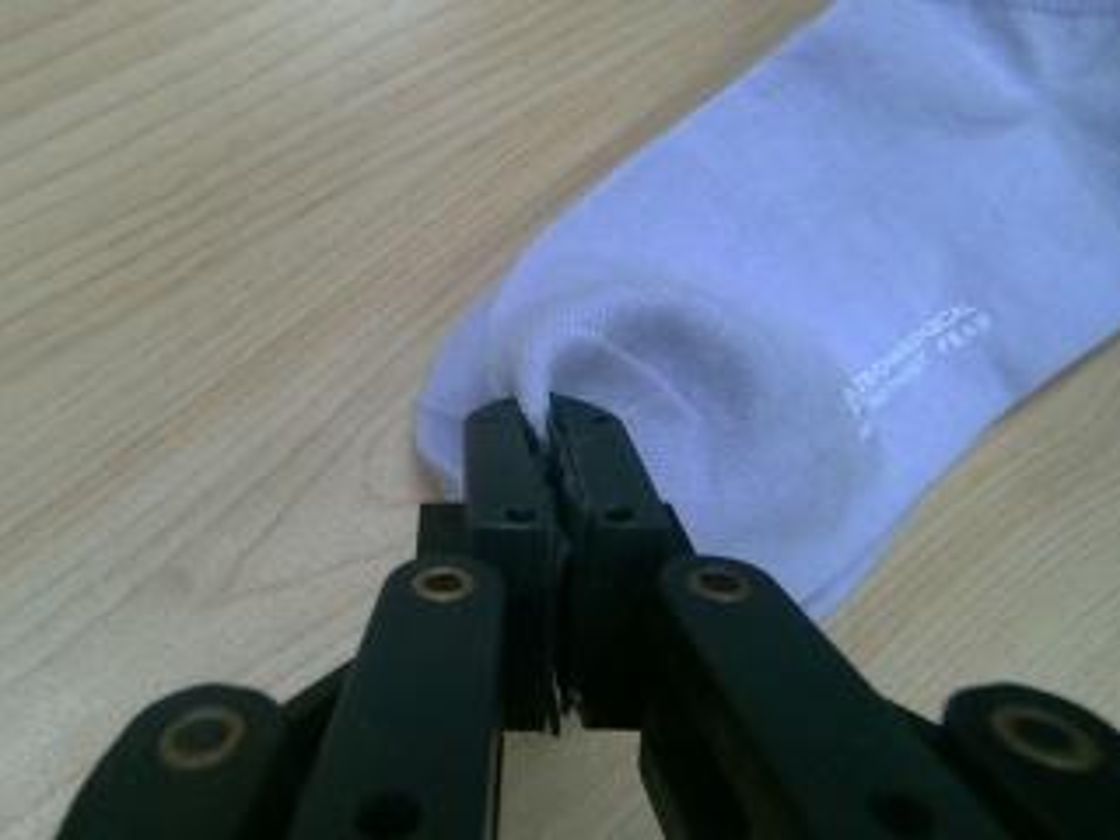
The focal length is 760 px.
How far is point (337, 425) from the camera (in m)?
0.14
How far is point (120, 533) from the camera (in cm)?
13.0
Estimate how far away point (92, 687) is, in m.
0.12
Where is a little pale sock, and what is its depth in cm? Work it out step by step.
Position in the image: (908, 218)
Opposite edges: (692, 117), (979, 433)
Size in pixels = √((979 - 692)² + (433 - 117)²) = 427 px
Actual size ≈ 8.2 cm
Distance from the camera = focal length · actual size / size in pixels = 760 · 8.2 / 427 = 14.6 cm
